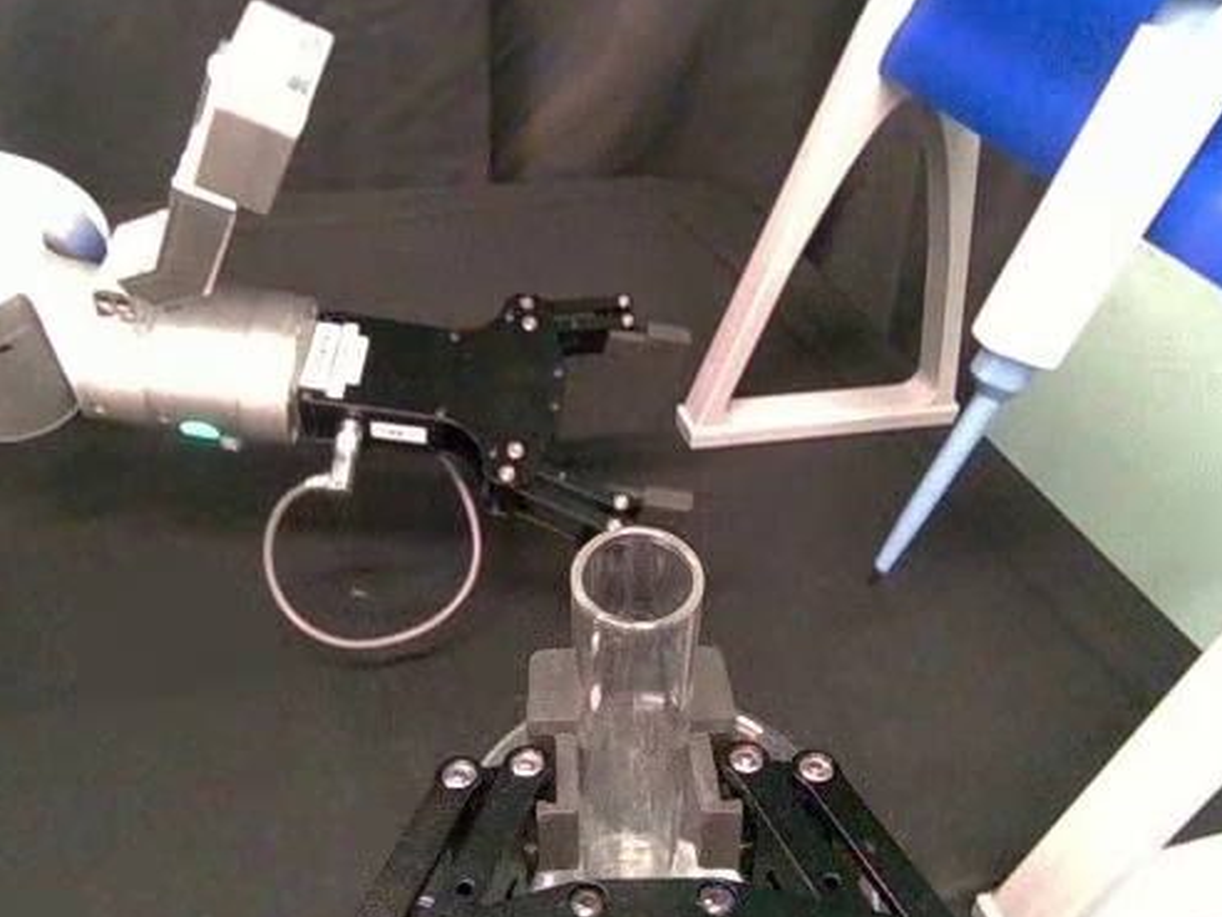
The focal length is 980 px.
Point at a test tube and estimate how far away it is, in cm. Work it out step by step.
Location: (634, 577)
Opposite edges: (582, 703), (686, 703)
Span in pixels = 686 - 582 = 104 px
True span ≈ 1.5 cm
Depth = focal length * true span / span in pixels = 980 * 1.5 / 104 = 14.1 cm
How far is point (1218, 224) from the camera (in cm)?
27.5
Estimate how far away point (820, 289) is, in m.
0.683
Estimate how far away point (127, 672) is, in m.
0.387
